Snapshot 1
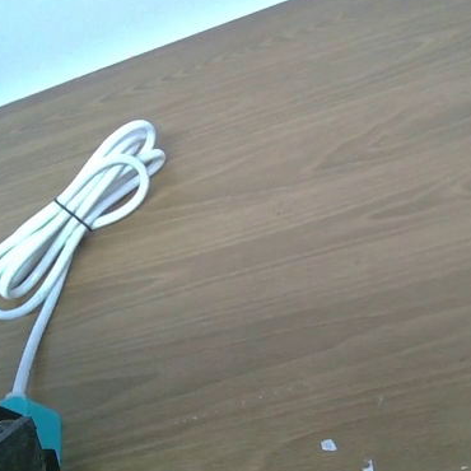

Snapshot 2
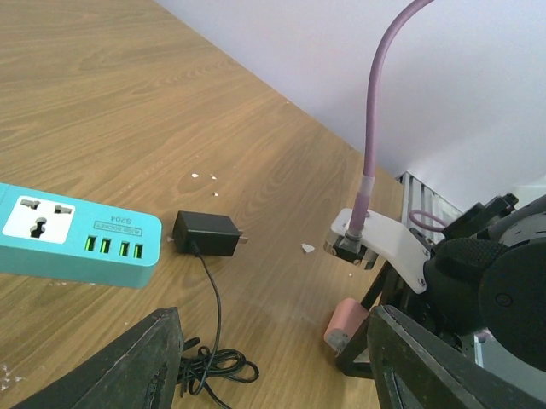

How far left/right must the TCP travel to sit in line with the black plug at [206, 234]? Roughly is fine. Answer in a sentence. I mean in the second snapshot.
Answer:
With respect to the gripper tips, the lateral displacement of the black plug at [206, 234] is 54 mm to the left.
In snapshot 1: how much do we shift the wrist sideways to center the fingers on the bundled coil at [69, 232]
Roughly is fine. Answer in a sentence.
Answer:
The arm's lateral step to align the jaws with the bundled coil at [69, 232] is 143 mm to the left.
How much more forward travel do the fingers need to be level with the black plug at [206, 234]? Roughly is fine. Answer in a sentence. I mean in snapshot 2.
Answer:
Looking down the gripper's axis, the fingertips are behind the black plug at [206, 234] by 169 mm.
